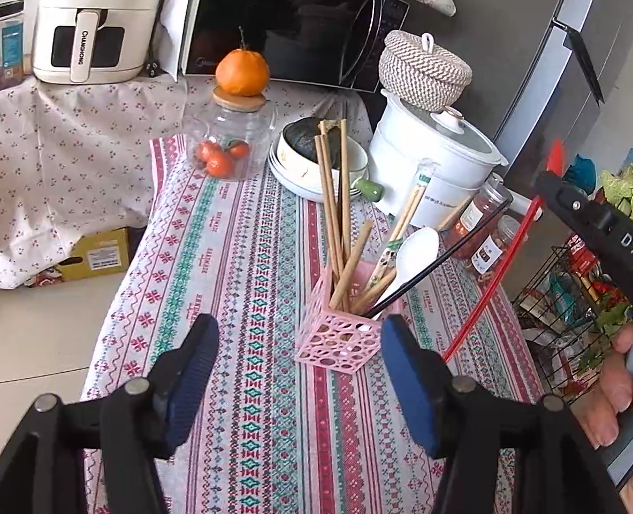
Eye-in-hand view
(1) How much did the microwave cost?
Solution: The photo doesn't show what the microwave cost, so I can't tell.
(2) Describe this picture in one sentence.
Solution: A black gripper reaches over a table with a patterned cloth, where a pink basket of chopsticks and other utensils stands in front of bowls, a glass jar and a white pot, with kitchen appliances behind.
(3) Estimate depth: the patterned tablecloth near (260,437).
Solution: 26.2 centimeters
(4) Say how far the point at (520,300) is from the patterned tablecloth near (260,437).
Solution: 63.8 centimeters
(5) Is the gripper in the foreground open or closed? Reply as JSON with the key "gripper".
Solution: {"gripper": "open"}
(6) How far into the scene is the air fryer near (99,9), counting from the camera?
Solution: 31.7 centimeters
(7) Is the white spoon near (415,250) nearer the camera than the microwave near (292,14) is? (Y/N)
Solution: Y
